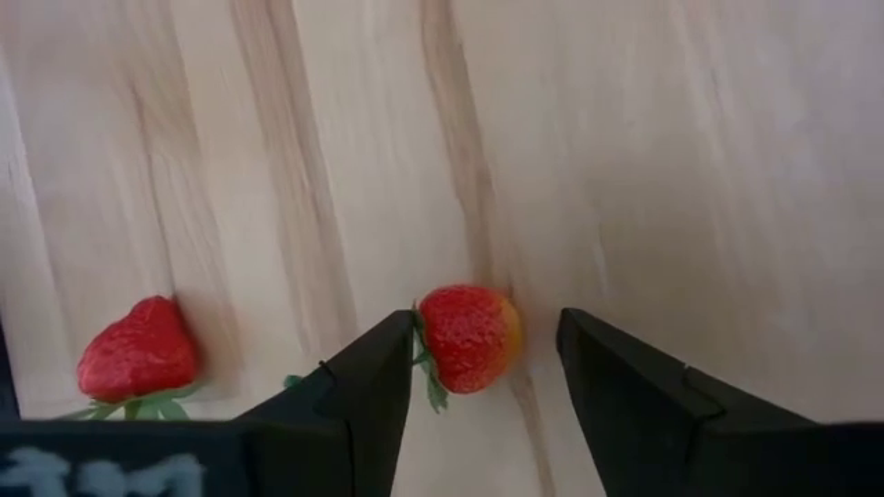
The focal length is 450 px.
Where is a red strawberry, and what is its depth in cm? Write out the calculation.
Location: (140, 361)
Opposite edges: (125, 316), (144, 394)
Apparent span = √((144 - 125)² + (394 - 316)²) = 80 px
Physical span ≈ 2.6 cm
Distance = focal length · physical span / apparent span = 450 · 2.6 / 80 = 14.6 cm
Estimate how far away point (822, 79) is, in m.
0.09
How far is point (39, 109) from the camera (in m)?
0.17
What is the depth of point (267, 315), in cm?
14.4
